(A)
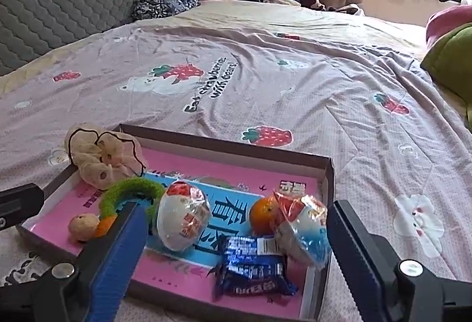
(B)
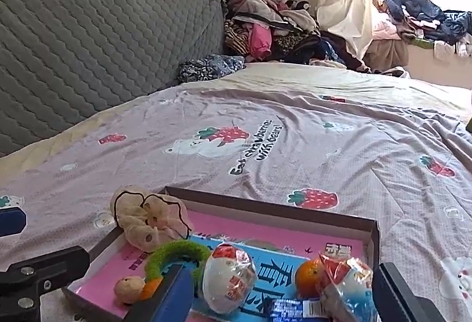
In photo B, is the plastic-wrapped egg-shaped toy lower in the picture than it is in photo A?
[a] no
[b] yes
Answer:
[b]
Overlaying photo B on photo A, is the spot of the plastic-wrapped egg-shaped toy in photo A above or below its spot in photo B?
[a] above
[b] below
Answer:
[a]
